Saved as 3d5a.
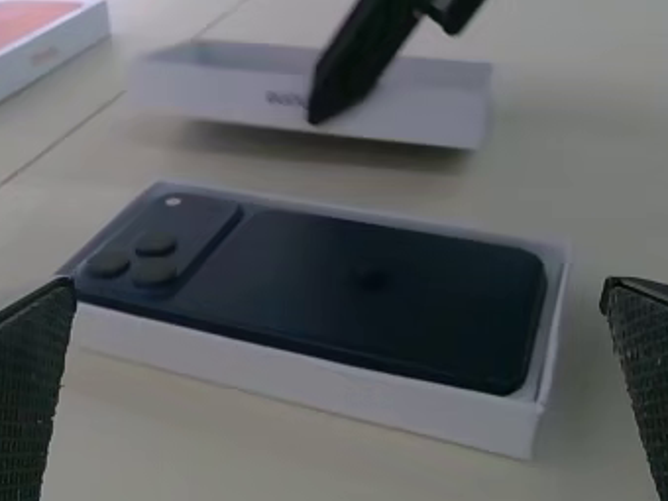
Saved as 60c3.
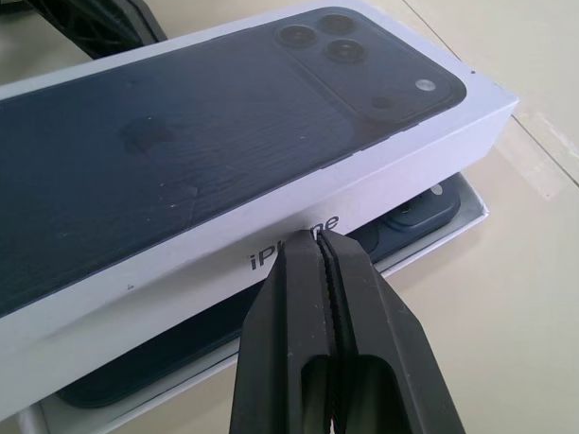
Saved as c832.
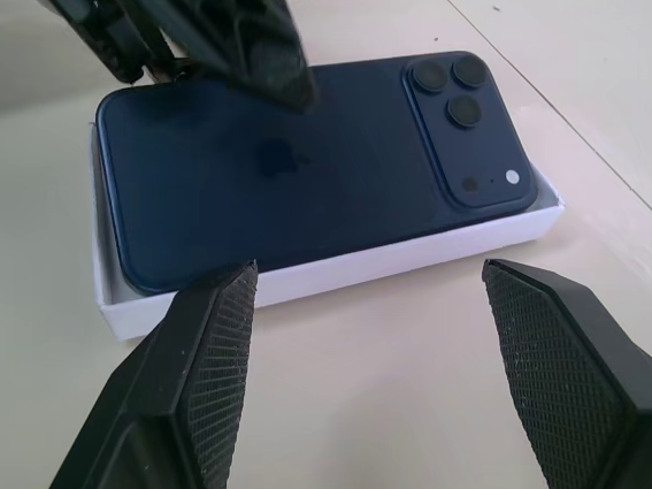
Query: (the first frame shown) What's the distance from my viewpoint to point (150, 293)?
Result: around 0.251m
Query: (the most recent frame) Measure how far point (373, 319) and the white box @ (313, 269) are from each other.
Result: around 0.030m
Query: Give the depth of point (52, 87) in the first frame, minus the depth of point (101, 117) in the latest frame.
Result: 0.310m
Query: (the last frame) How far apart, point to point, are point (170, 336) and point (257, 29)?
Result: around 0.080m
